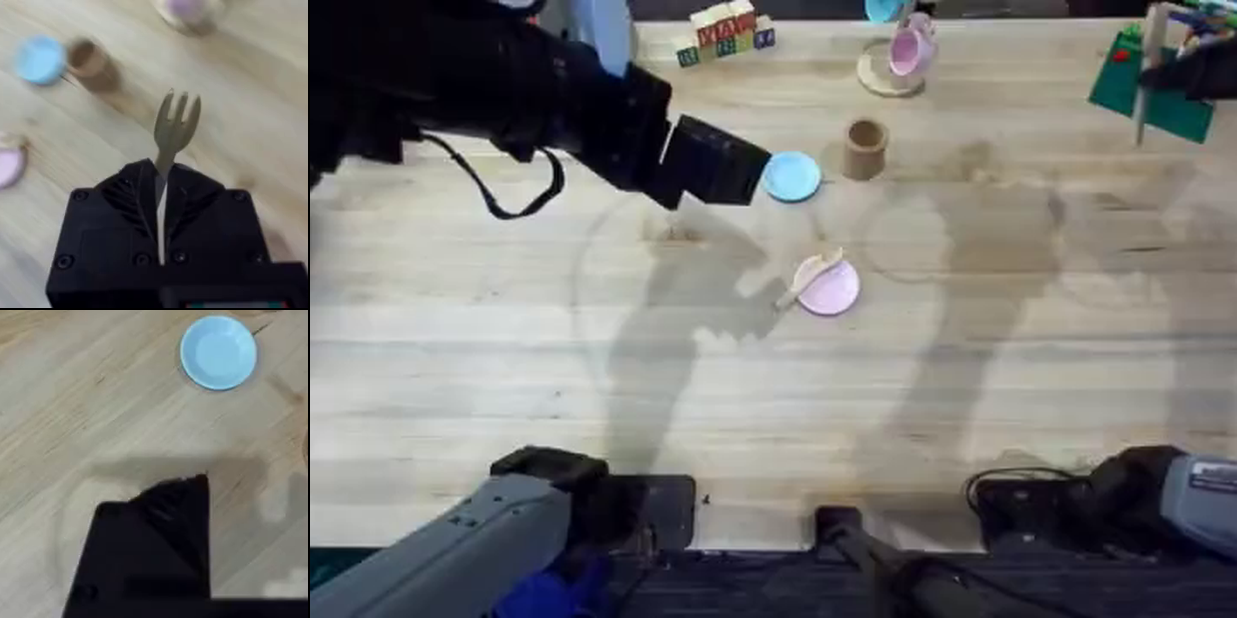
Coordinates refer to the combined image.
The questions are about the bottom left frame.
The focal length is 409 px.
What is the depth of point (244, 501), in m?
0.42
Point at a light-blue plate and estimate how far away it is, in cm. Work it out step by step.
Position in the image: (218, 350)
Edges: (179, 353), (256, 353)
Apparent size = 256 - 179 = 77 px
Real size ≈ 8.1 cm
Depth = focal length * real size / apparent size = 409 * 8.1 / 77 = 43.0 cm
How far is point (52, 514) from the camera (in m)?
0.40
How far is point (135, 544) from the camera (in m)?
0.12
